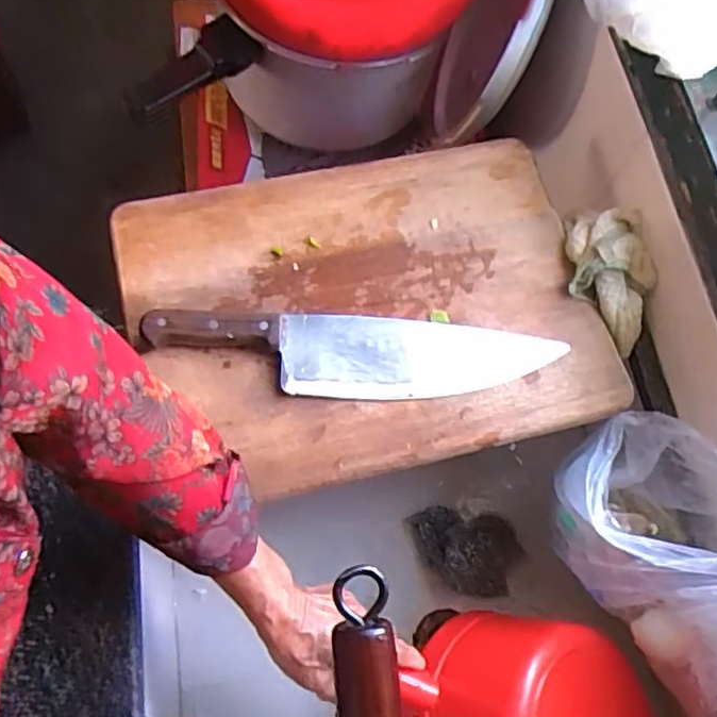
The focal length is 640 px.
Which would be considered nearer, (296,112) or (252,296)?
(252,296)

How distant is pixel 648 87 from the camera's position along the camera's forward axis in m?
0.554

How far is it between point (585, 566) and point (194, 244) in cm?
43.8

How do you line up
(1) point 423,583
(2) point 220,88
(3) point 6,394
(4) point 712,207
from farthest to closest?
(2) point 220,88, (1) point 423,583, (4) point 712,207, (3) point 6,394

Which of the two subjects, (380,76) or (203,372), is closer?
(203,372)

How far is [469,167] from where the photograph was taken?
2.019 ft

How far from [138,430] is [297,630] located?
198 mm

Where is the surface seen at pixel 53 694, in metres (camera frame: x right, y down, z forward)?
(-0.218, 0.240, 0.461)

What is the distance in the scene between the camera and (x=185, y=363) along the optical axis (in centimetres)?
53.0

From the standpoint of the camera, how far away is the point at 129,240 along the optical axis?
563 millimetres

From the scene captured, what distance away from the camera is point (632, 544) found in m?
0.465

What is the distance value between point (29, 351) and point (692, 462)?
471 mm

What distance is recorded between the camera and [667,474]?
0.519 m

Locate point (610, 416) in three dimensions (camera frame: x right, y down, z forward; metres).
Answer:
(0.214, 0.049, 0.547)

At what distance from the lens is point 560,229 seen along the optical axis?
59.7 cm

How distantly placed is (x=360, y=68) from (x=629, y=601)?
563 millimetres

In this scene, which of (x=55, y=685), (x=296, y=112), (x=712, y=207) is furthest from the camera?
(x=296, y=112)

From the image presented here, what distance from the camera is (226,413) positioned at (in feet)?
1.676

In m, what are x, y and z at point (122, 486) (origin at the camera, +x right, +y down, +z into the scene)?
(-0.136, 0.074, 0.373)

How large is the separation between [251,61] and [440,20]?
0.207 meters

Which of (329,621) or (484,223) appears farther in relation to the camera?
(484,223)

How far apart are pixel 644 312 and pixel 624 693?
13.20 inches

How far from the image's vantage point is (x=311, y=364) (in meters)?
0.522
